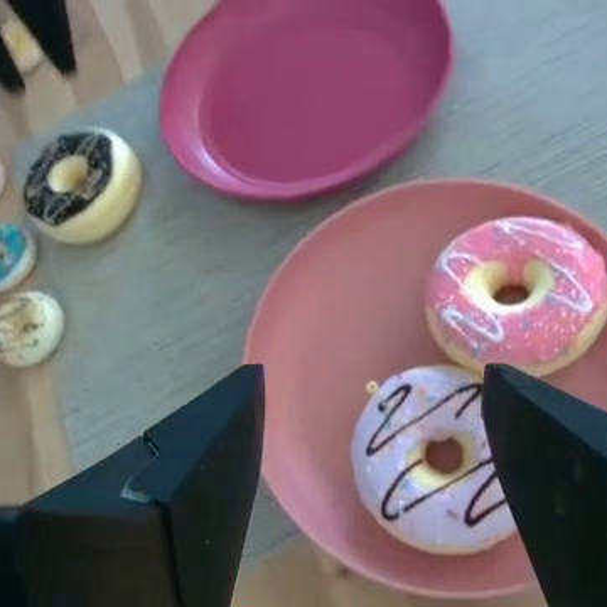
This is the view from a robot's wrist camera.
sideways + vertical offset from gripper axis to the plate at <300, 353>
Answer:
Left by 2.8 centimeters, down by 7.0 centimeters.
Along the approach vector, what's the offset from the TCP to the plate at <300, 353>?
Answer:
16.6 centimeters.
